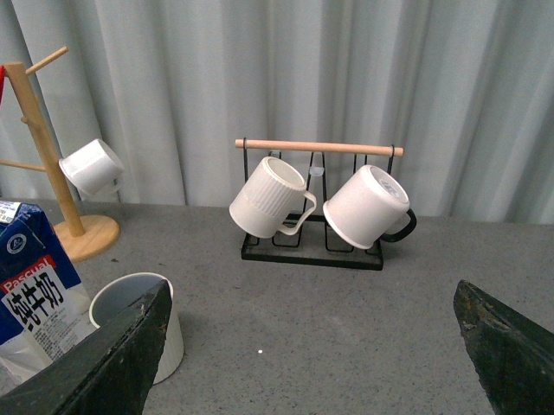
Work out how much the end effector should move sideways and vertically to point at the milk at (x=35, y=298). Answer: 21.3 cm to the left, 13.8 cm down
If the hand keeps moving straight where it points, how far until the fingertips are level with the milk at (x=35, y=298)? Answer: 13.6 cm
